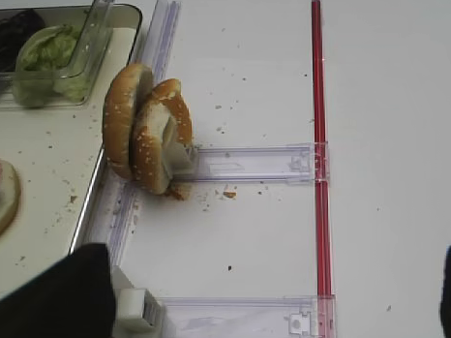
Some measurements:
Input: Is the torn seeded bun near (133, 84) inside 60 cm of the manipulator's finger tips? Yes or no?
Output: Yes.
